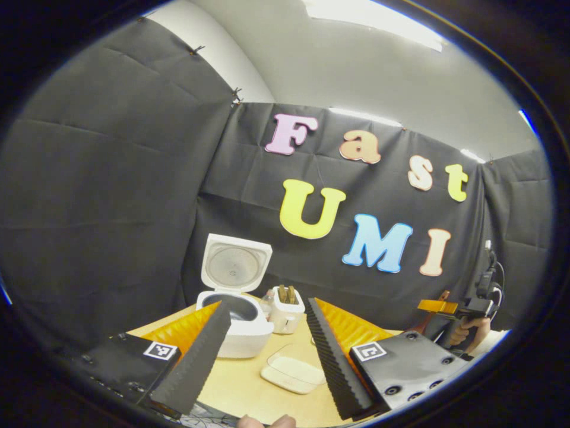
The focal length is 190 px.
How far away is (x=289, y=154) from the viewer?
112.8 centimetres

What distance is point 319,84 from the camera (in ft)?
7.751

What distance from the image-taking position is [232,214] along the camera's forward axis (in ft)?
3.741

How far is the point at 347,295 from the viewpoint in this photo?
978mm

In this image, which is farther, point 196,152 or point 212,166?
point 212,166

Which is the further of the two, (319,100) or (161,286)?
(319,100)

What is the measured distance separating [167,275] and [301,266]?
33.21 inches

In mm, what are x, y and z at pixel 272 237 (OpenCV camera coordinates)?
(-70, 154, 1088)

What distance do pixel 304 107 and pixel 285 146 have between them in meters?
0.403

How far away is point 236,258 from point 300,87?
3.269 meters

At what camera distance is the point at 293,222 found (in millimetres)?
1061

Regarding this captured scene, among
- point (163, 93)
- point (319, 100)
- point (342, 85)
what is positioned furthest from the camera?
point (319, 100)

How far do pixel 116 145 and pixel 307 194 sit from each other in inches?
40.32

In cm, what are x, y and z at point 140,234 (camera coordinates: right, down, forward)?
(-72.8, 11.6, 75.2)

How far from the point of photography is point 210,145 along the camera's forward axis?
114.7 centimetres

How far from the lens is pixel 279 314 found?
691 mm

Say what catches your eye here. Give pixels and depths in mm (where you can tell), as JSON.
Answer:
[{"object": "white rice cooker", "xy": [239, 333], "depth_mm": 454}, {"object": "white chopstick holder", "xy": [286, 312], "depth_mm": 685}, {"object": "wooden table", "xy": [246, 398]}, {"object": "shallow white dish", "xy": [293, 374]}]

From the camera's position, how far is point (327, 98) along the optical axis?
2664mm
